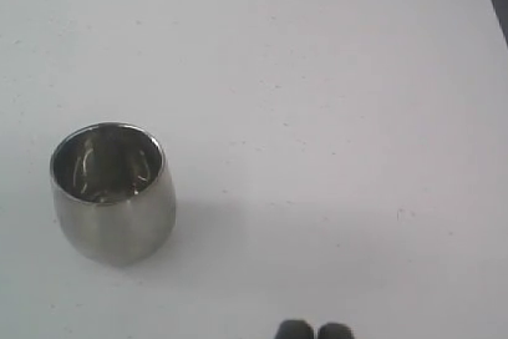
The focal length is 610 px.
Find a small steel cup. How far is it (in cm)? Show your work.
Location: (108, 168)
Edge pixels: (96, 124), (130, 262)
Size in the image = sqrt((130 - 96)**2 + (262 - 124)**2) = 142 px
Actual size ~ 9.2 cm
Depth = focal length * actual size / size in the image = 610 * 9.2 / 142 = 39.5 cm
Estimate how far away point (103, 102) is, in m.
0.514
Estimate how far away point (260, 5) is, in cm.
61.7
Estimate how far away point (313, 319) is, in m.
0.411
